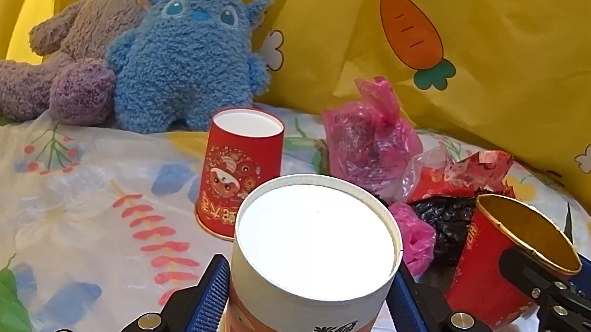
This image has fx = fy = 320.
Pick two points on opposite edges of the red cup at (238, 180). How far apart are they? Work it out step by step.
Physical size: about 10.0 cm
Endpoints: (228, 239), (252, 109)
Size in the image = sqrt((252 - 228)^2 + (239 - 109)^2) = 132 px
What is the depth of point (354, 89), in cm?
40.5
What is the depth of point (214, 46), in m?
0.322
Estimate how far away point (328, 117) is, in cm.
32.0
